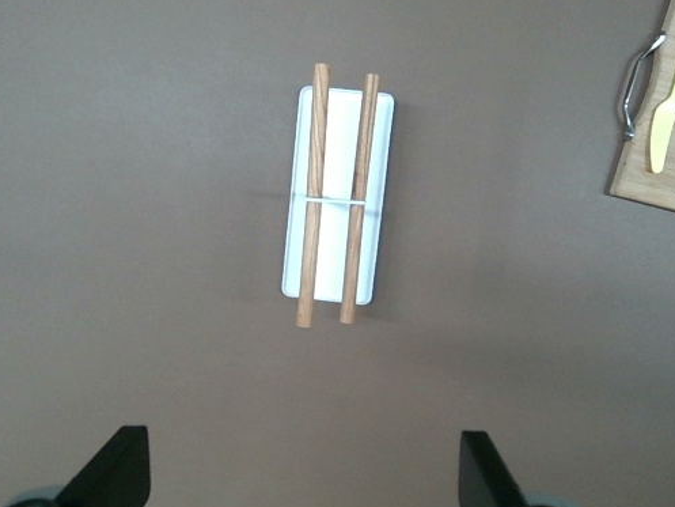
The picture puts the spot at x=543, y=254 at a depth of 61 cm.
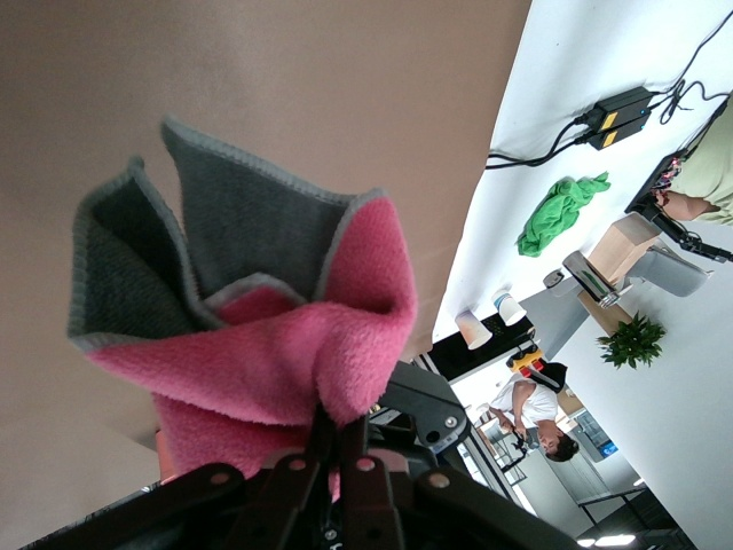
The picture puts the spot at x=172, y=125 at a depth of 16 cm.
